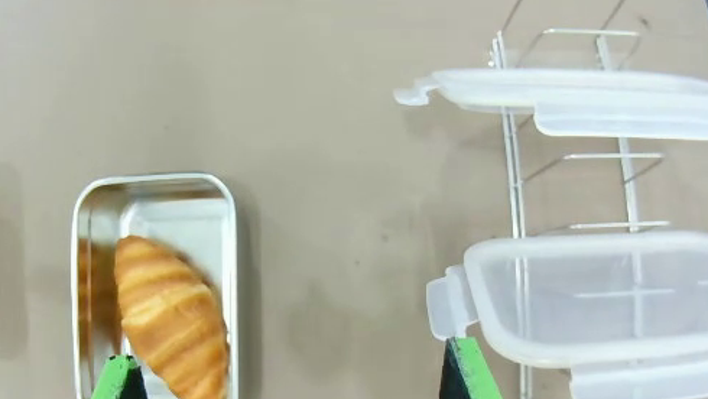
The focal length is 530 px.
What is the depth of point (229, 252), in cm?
38.0
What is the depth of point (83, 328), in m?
0.367
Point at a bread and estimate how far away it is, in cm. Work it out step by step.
Location: (171, 310)
Edges: (125, 332), (221, 318)
Size in the image = √((221 - 125)² + (332 - 318)²) = 97 px
Physical size ≈ 7.0 cm
Depth = focal length × physical size / size in the image = 530 × 7.0 / 97 = 38.2 cm
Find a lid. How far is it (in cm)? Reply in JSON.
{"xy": [575, 103], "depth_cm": 19.6}
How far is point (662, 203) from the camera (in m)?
0.320
